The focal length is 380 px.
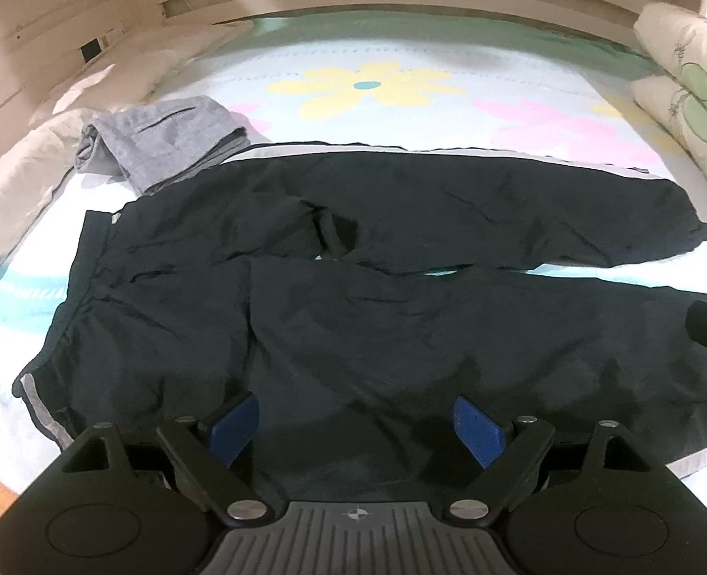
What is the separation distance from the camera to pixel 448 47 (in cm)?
74.2

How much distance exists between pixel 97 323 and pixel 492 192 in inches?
16.55

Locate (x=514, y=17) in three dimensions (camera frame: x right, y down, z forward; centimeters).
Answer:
(49.5, -86.4, 87.4)

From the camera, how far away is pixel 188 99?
0.495m

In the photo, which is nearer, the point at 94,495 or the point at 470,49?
the point at 94,495

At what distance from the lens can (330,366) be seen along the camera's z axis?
0.846 ft

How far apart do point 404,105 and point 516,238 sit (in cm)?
34.0

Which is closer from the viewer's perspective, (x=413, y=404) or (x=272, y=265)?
(x=413, y=404)

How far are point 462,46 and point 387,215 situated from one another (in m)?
0.686

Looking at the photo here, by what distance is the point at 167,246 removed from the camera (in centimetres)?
34.6

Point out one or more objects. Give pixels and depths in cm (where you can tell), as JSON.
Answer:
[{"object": "pillow", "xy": [3, 203]}, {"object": "folded grey garment", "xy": [159, 137], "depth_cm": 44.4}]

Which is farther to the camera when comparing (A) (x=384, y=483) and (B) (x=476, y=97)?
(B) (x=476, y=97)

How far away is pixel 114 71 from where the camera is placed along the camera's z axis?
70.9cm

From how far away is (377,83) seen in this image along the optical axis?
609 mm

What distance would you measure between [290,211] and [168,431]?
25.9cm

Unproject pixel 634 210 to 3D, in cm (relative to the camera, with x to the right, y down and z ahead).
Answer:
(33.3, -9.8, 35.0)

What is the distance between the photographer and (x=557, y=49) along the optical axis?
0.773 meters

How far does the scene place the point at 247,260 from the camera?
30.1 cm
